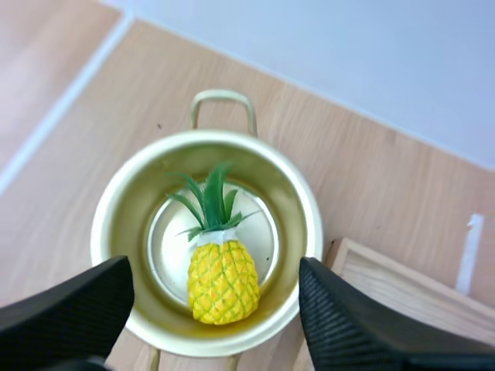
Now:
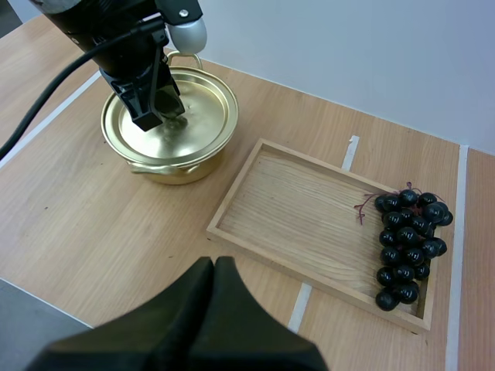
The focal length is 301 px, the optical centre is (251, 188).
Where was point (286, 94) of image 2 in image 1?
[371, 135]
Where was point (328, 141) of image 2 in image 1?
[437, 227]
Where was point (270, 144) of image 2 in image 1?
[360, 251]
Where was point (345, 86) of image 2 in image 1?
[474, 137]
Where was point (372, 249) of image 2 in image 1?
out of view
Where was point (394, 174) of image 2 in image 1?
out of view
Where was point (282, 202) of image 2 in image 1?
hidden
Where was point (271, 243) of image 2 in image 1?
out of view
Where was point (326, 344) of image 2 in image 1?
out of view
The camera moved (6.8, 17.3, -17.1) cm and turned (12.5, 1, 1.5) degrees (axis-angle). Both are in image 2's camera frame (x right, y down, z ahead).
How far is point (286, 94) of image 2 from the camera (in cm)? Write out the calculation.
In image 1: (371, 135)
Lens distortion: small
Corrected for the turn = (371, 135) rotated by (-12.5, -1, -1.5) degrees = (363, 198)
Disparity in y = 198 - 94 = 104 px
Pixels from centre = 198 - 188 = 10 px
Depth = (focal length · move down - pixels from centre · move ahead) / disparity = (301 · 17.3 - 10 · (-17.1)) / 104 = (5207.3 - (-171)) / 104 = 5378.3 / 104 = 51.7 cm
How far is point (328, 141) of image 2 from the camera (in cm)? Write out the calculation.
In image 1: (437, 227)
Lens distortion: small
Corrected for the turn = (437, 227) rotated by (-12.5, -1, -1.5) degrees = (441, 291)
Disparity in y = 291 - 141 = 150 px
Pixels from centre = 291 - 188 = 103 px
Depth = (focal length · move down - pixels from centre · move ahead) / disparity = (301 · 17.3 - 103 · (-17.1)) / 150 = (5207.3 - (-1761.3)) / 150 = 6968.6 / 150 = 46.5 cm
